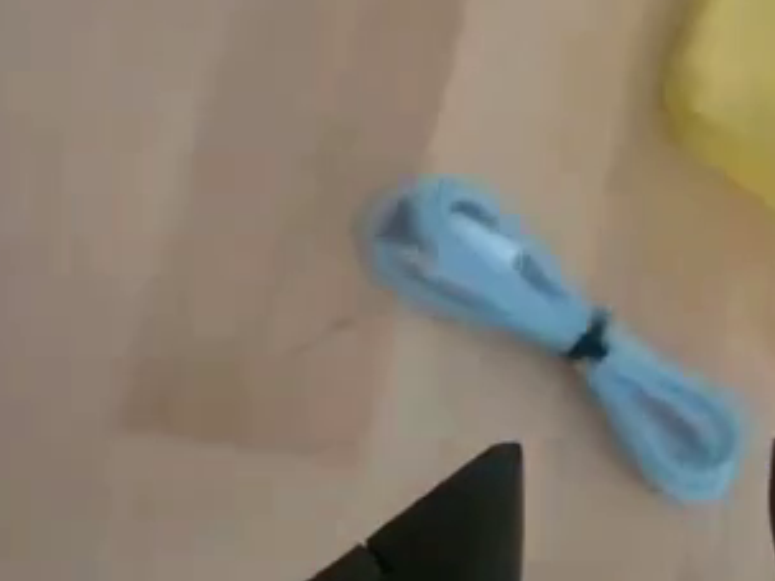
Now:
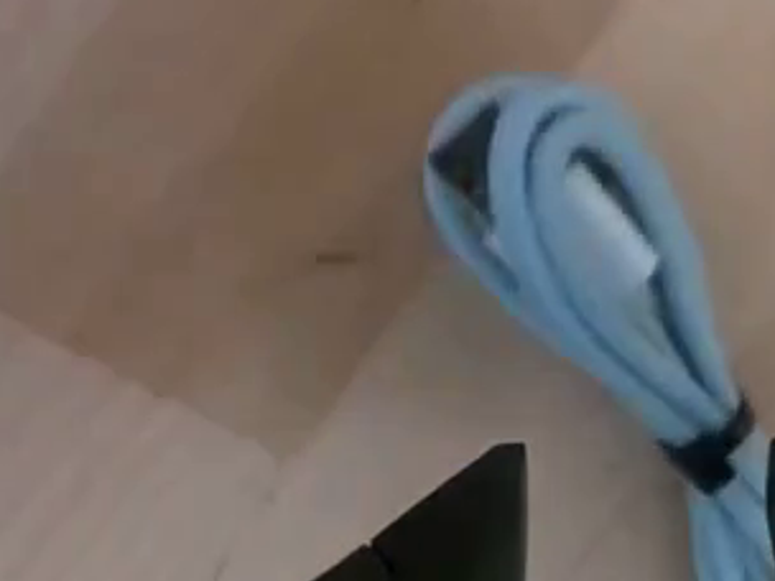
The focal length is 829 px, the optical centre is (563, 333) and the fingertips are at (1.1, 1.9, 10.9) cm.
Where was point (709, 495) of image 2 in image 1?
[600, 366]
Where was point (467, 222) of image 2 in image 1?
[409, 268]
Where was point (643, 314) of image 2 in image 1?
[519, 280]
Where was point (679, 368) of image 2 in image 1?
[551, 304]
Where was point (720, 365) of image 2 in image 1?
[573, 293]
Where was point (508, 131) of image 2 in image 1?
[414, 205]
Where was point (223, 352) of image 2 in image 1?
[295, 407]
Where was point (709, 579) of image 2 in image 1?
[618, 417]
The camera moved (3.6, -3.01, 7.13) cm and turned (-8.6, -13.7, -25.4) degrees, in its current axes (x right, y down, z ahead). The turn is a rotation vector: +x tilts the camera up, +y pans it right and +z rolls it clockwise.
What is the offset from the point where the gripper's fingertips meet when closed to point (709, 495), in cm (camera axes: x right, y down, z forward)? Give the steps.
Match in image 1: (600, 366)
Lens distortion: small
With the camera's turn undone = (600, 366) rotated by (8.6, 13.7, 25.4) degrees = (808, 302)
Parallax in y = 302 − 495 = -193 px
Pixels from centre = 302 − 333 = -31 px
Depth = (focal length × move down − pixels from centre × move ahead) ÷ parallax = (829 × (-3.01) − (-31) × 7.13) ÷ (-193) = (-2495.29 − (-221.03)) ÷ (-193) = -2274.26 ÷ (-193) = 11.8 cm
Right of the camera = (x − centre x) × depth ÷ focal length = (709 − 563) × 11.8 ÷ 829 = 2.1 cm
Down from the camera = (y − centre y) × depth ÷ focal length = (495 − 333) × 11.8 ÷ 829 = 2.3 cm
From the fingertips = (right, down, depth) − fingertips = (2.1, 2.3, 11.8) − (1.1, 1.9, 10.9) = (1.0, 0.4, 0.9) cm
Would closing now pinch that exact spot? maybe
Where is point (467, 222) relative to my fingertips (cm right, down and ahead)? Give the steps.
Match in image 1: (409, 268)
Lens distortion: small
With the camera's turn undone = (409, 268) rotated by (8.6, 13.7, 25.4) degrees = (673, 128)
Parallax in x = 673 − 467 = 206 px
Pixels from centre = 673 − 563 = 110 px
Depth = (focal length × move right − pixels from centre × move ahead) ÷ parallax = (829 × 3.6 − 110 × 7.13) ÷ 206 = (2984.4 − 784.3) ÷ 206 = 2200.1 ÷ 206 = 10.7 cm
Right of the camera = (x − centre x) × depth ÷ focal length = (467 − 563) × 10.7 ÷ 829 = -1.2 cm
Down from the camera = (y − centre y) × depth ÷ focal length = (222 − 333) × 10.7 ÷ 829 = -1.4 cm
From the fingertips = (right, down, depth) − fingertips = (-1.2, -1.4, 10.7) − (1.1, 1.9, 10.9) = (-2.3, -3.3, -0.2) cm
Would closing now pinch that exact spot? no
